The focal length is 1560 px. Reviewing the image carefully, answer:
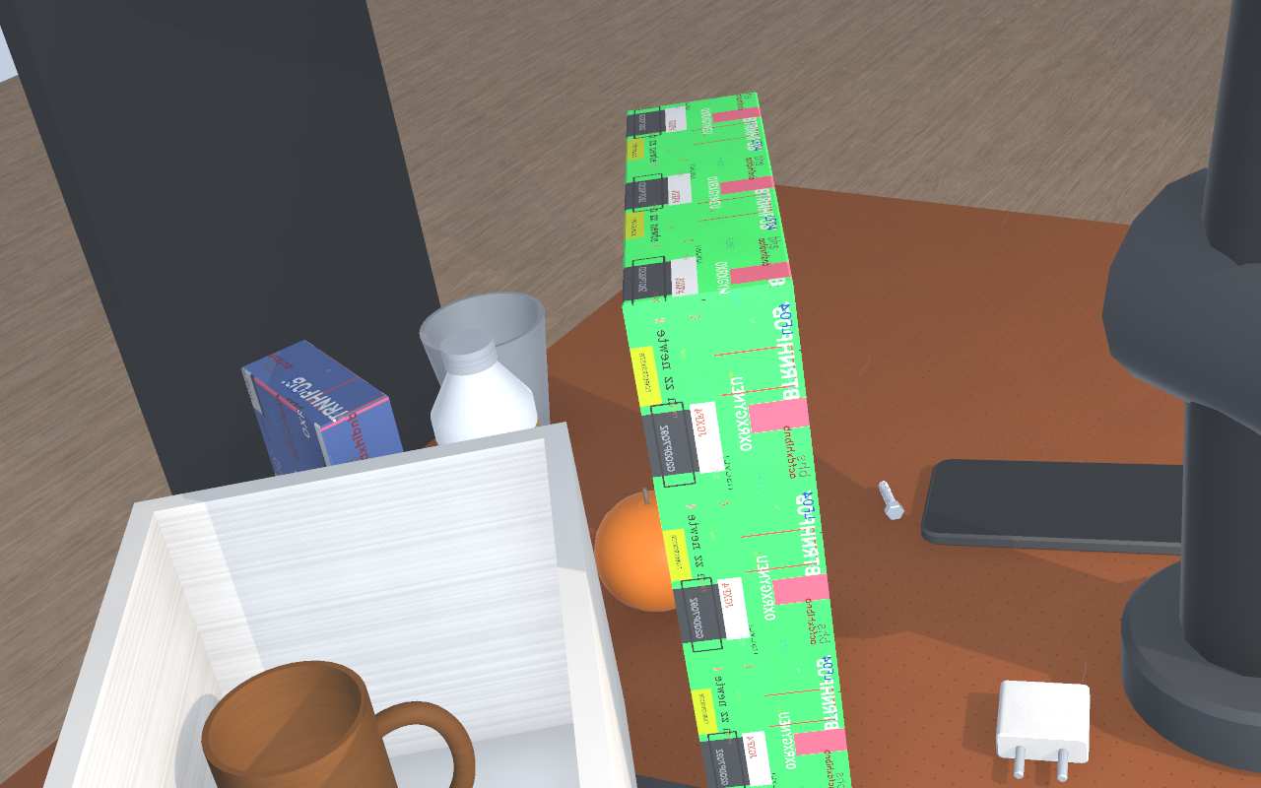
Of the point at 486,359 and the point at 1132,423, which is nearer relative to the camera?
the point at 486,359

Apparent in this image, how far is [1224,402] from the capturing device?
2.056ft

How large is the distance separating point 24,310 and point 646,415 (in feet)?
11.128

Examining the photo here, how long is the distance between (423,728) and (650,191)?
31.6 centimetres

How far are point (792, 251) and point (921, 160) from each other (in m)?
2.444

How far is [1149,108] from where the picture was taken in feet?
11.869

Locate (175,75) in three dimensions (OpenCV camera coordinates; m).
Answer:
(-0.645, -0.452, 2.211)

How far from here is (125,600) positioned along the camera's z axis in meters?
0.643

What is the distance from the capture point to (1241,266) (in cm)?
60.8

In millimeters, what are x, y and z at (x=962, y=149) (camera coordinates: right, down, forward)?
(764, -563, 3585)

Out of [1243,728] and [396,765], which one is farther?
[396,765]

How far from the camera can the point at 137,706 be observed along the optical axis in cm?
63.1

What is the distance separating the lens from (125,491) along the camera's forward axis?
2.839 metres

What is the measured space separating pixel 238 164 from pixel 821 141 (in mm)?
1789

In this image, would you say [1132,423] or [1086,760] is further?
[1132,423]

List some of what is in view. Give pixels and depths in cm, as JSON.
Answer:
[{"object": "charger", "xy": [1043, 724], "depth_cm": 71.8}, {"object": "bolt", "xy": [892, 505], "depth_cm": 89.4}]

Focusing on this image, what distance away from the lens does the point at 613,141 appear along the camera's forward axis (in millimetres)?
3978

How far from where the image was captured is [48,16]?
79.95 inches
